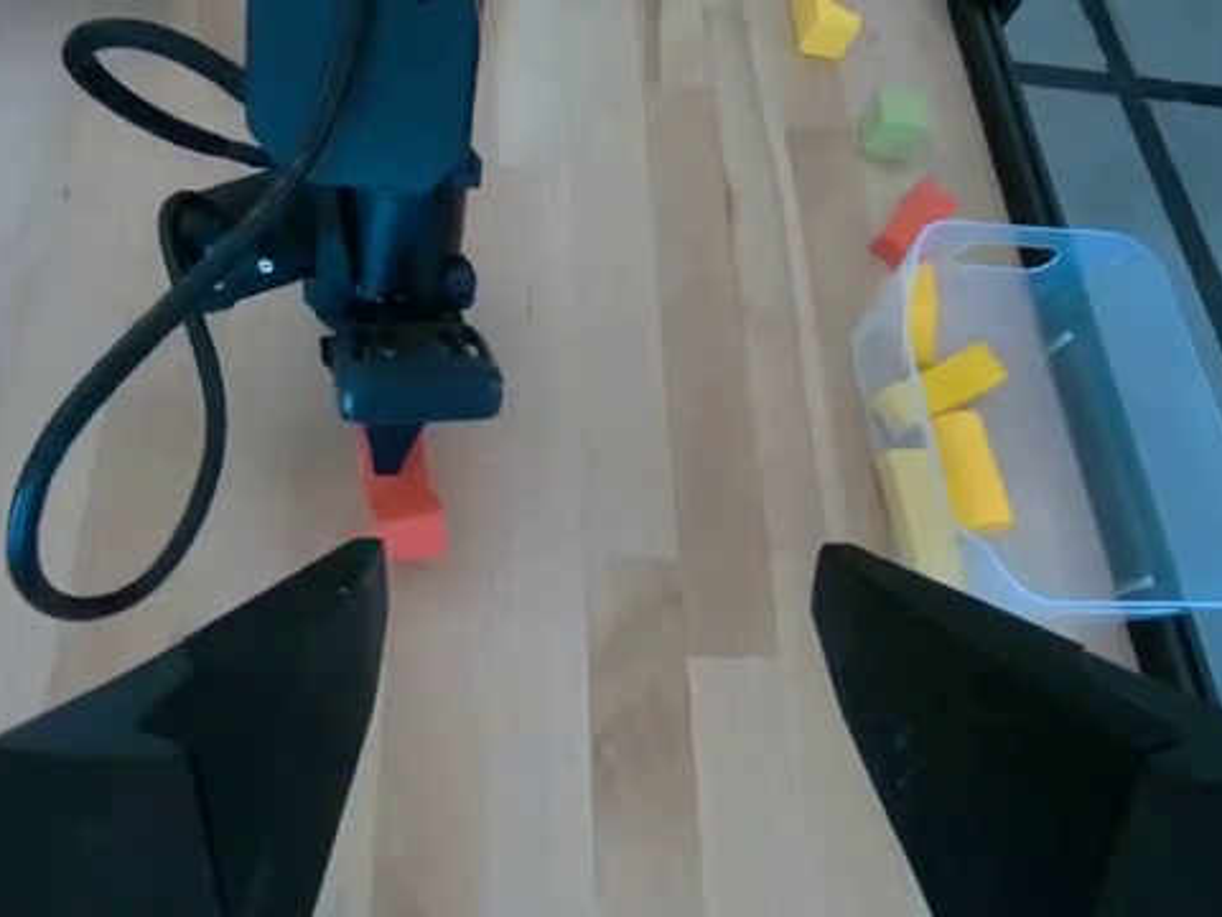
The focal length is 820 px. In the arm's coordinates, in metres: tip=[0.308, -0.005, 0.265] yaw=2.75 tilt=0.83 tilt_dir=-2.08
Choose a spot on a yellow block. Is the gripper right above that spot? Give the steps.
Yellow block: pixel (981, 500)
Where the gripper would land: (463, 783)
Error right in the image ≈ 0.259 m
Error up in the image ≈ 0.136 m
Image right, in the arm's axes = (cos(yaw), sin(yaw)) = (cos(2.75), sin(2.75)) = (-0.924, 0.382)
Image up, in the arm's axes = (-sin(yaw), cos(yaw)) = (-0.382, -0.924)
Move = error right × image right + error up × image up = 0.259 × (-0.924, 0.382) + 0.136 × (-0.382, -0.924) = (-0.291, -0.027) m
Target = tip + move = (0.308, -0.005) + (-0.291, -0.027) = (0.017, -0.032) m
Distance to move = √((-0.291)² + (-0.027)²) = 0.292 m
Lined up (within 0.02 m)? 0.292 ≥ 0.02, so no
